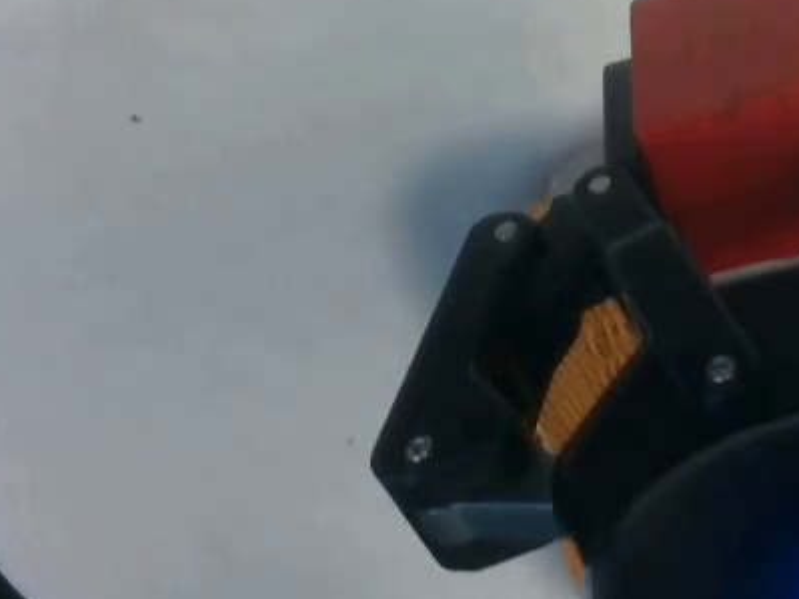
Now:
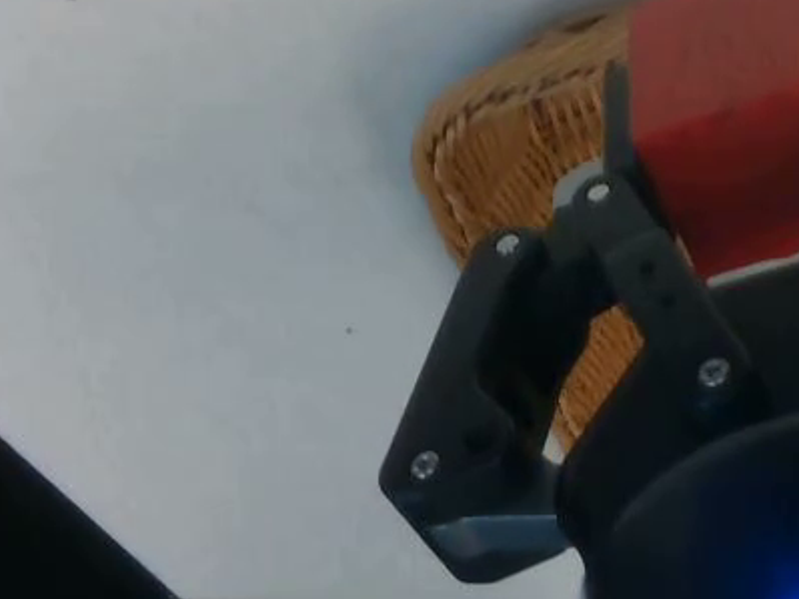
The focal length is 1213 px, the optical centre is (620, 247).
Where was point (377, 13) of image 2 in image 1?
[428, 143]
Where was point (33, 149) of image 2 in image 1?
[71, 261]
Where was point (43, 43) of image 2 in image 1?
[101, 161]
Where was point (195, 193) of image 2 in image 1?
[225, 306]
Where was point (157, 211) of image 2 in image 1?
[184, 323]
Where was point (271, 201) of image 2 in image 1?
[299, 315]
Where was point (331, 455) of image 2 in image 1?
[317, 565]
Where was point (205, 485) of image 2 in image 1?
[184, 597]
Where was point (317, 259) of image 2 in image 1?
[334, 371]
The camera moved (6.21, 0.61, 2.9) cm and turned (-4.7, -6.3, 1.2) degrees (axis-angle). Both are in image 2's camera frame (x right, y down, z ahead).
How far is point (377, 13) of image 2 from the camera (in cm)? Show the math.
Same point in image 1: (428, 143)
Lens distortion: small
With the camera's turn undone = (428, 143) rotated by (4.7, 6.3, -1.2) degrees = (559, 46)
Parallax in x = 559 - 377 = 182 px
Pixels from centre = 559 - 620 = -61 px
Depth = (focal length * move right - pixels from centre * move ahead) / parallax = (1213 * 6.21 - (-61) * 2.9) / 182 = (7532.73 - (-176.9)) / 182 = 7709.63 / 182 = 42.4 cm
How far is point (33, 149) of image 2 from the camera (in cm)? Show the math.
Same point in image 1: (71, 261)
Lens distortion: small
With the camera's turn undone = (71, 261) rotated by (4.7, 6.3, -1.2) degrees = (223, 172)
Parallax in x = 223 - 33 = 190 px
Pixels from centre = 223 - 620 = -397 px
Depth = (focal length * move right - pixels from centre * move ahead) / parallax = (1213 * 6.21 - (-397) * 2.9) / 190 = (7532.73 - (-1151.3)) / 190 = 8684.03 / 190 = 45.7 cm
